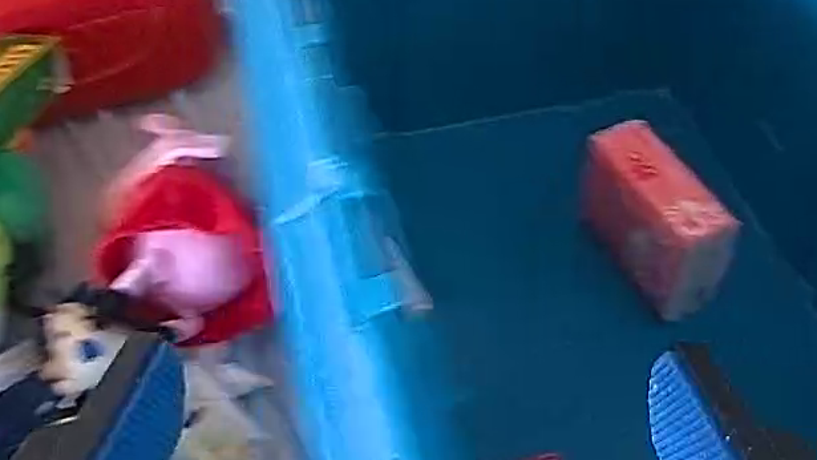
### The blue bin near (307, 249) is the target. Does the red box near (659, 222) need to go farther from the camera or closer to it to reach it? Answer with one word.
closer

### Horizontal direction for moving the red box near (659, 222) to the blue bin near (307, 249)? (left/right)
left

